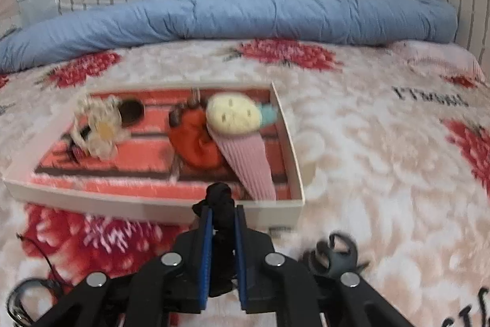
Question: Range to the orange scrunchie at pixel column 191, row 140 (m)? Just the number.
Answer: 0.247

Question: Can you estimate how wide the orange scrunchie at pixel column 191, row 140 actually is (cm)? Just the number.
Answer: 3.9

